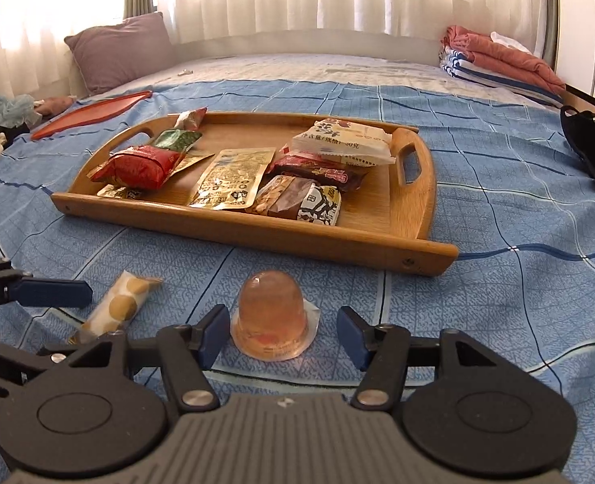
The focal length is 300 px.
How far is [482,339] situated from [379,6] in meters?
1.552

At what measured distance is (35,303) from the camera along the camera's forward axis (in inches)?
5.01

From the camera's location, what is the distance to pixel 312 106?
0.484 metres

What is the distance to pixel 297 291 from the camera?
0.134 metres

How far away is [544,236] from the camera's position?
197 mm

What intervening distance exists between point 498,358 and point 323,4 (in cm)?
162.7

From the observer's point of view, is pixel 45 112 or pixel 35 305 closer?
pixel 35 305

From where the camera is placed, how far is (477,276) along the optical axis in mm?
177

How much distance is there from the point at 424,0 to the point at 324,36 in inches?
22.67

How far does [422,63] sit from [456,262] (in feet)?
4.911

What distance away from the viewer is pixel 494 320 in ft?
0.492

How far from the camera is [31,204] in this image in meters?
0.263

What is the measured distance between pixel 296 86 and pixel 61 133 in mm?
590

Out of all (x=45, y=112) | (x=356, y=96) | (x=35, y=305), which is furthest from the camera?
(x=45, y=112)

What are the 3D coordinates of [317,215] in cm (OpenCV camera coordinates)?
(1.3, -1.8, 20.5)

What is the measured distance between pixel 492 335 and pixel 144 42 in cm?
178.1

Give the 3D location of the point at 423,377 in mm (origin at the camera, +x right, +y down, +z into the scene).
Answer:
(59, 63, 121)

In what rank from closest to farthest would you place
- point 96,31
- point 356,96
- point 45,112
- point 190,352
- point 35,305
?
1. point 190,352
2. point 35,305
3. point 356,96
4. point 45,112
5. point 96,31

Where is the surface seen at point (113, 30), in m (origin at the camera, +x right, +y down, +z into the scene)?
(-0.897, -1.046, 0.990)

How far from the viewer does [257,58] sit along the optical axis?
1256 mm

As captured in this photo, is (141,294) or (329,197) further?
(329,197)

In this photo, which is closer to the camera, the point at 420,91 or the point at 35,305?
the point at 35,305

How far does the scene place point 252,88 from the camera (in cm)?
62.3
